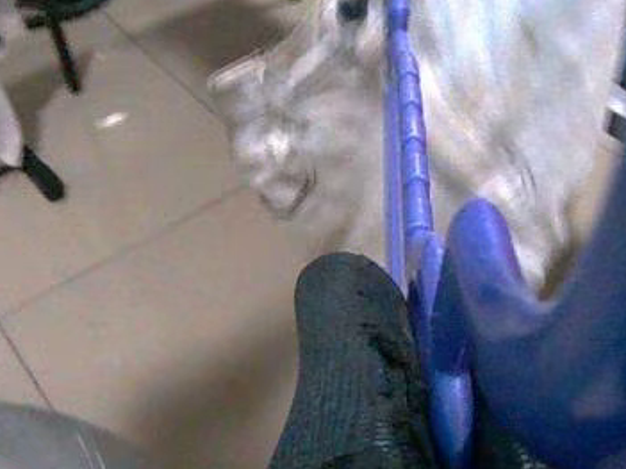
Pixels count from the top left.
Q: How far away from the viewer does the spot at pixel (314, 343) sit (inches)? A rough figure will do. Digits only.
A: 3
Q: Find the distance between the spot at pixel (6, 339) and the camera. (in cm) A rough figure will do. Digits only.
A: 108
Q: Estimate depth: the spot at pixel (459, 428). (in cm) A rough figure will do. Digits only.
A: 7
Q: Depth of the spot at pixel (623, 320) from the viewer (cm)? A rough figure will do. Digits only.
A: 6
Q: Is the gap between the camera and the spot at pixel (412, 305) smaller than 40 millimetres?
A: no
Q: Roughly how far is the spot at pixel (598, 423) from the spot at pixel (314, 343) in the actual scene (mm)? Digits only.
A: 29
